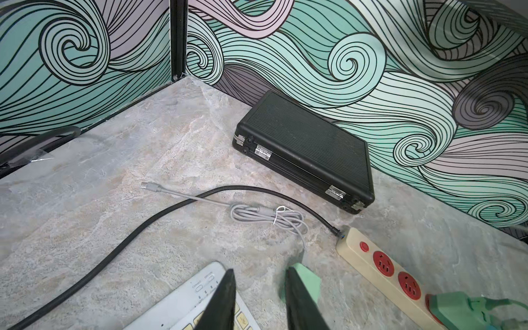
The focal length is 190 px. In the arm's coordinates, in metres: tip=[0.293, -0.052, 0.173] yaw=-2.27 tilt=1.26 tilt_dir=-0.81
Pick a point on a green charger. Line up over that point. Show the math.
Green charger: pixel (462, 313)
Where the gripper would land: (213, 322)
Error right in the picture ≈ 0.317 m
Error up in the picture ≈ 0.010 m
Picture right, in the arm's axes = (cos(yaw), sin(yaw)) = (cos(-2.27), sin(-2.27)) = (-0.644, -0.765)
Picture up, in the arm's axes = (-sin(yaw), cos(yaw)) = (0.765, -0.644)
Move = error right * picture right + error up * picture up = 0.317 * (-0.644, -0.765) + 0.010 * (0.765, -0.644) = (-0.196, -0.249) m
Goal = tip + move = (0.293, -0.052) + (-0.196, -0.249) = (0.097, -0.301) m
Length of the move = sqrt((-0.196)^2 + (-0.249)^2) = 0.317 m
Lined up before the move (within 0.02 m)? 0.317 >= 0.02, so no
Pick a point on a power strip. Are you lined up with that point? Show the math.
Power strip: pixel (371, 261)
Where the gripper would land: (213, 322)
Error right in the picture ≈ 0.236 m
Error up in the picture ≈ 0.075 m
Picture right, in the arm's axes = (cos(yaw), sin(yaw)) = (cos(-2.27), sin(-2.27)) = (-0.644, -0.765)
Picture up, in the arm's axes = (-sin(yaw), cos(yaw)) = (0.765, -0.644)
Move = error right * picture right + error up * picture up = 0.236 * (-0.644, -0.765) + 0.075 * (0.765, -0.644) = (-0.095, -0.229) m
Goal = tip + move = (0.293, -0.052) + (-0.095, -0.229) = (0.198, -0.281) m
Length of the move = sqrt((-0.095)^2 + (-0.229)^2) = 0.248 m
Lined up (within 0.02 m)? 0.248 >= 0.02, so no
